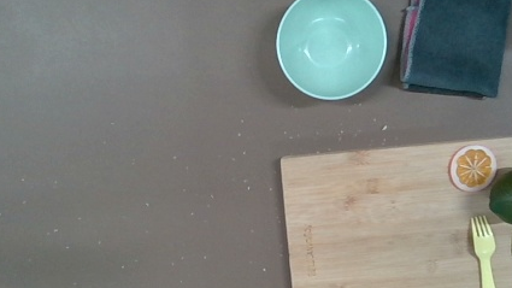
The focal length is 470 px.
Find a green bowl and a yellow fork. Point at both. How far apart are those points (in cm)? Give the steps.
Green bowl: at (331, 35), depth ≈ 54.3 cm
Yellow fork: at (484, 246), depth ≈ 57.4 cm
Difference across the image ≈ 31.7 cm
Depth difference = 57.4 - 54.3 = 3.1 cm
Distance = sqrt(difference across the image^2 + depth difference^2) = sqrt(31.7^2 + 3.1^2) = 31.9 cm
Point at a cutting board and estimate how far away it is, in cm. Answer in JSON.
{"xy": [380, 242], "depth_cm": 58.6}
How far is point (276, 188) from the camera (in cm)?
59.0
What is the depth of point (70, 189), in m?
0.595
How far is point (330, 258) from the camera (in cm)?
59.0
